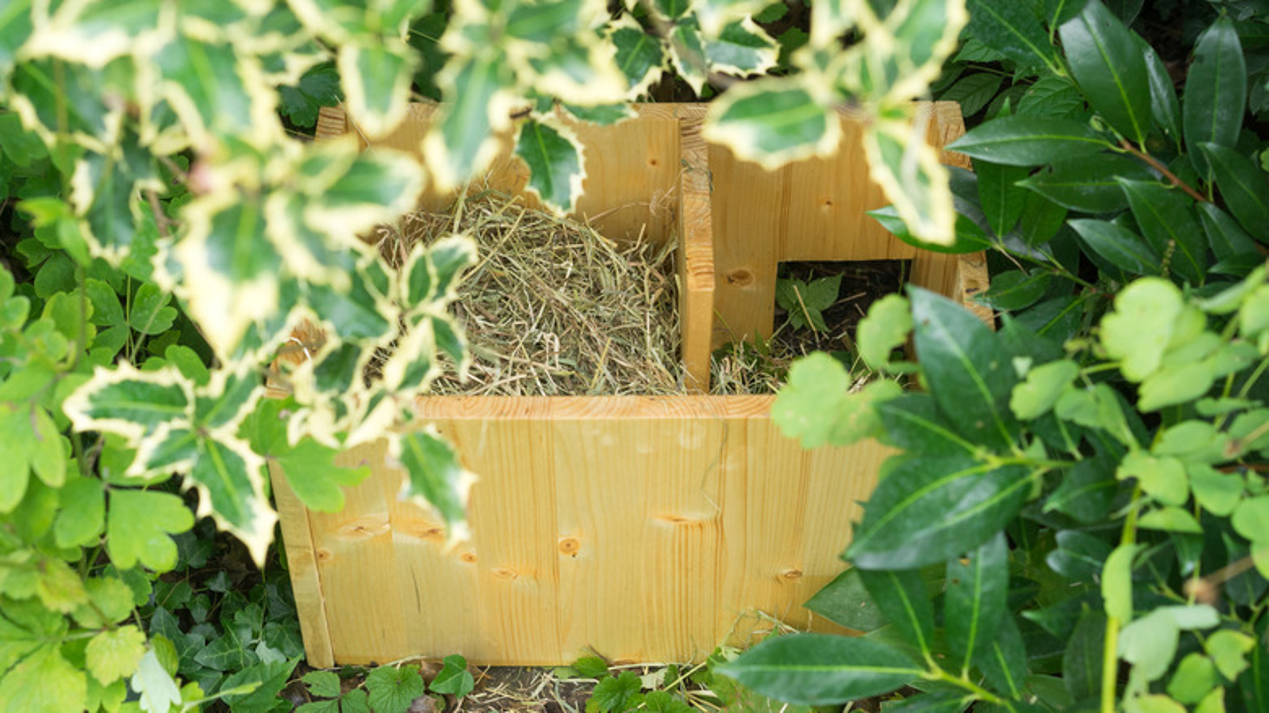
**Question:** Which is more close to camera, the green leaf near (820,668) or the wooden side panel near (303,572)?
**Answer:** the green leaf

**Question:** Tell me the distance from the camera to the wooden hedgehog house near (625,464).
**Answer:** 114 cm

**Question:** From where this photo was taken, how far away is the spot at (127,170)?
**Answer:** 88 cm

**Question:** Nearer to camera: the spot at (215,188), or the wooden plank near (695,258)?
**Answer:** the spot at (215,188)

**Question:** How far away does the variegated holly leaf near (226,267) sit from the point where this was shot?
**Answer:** 75 cm

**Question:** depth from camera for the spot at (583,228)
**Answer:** 132 cm

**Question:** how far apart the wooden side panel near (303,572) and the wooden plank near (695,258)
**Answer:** 36 cm

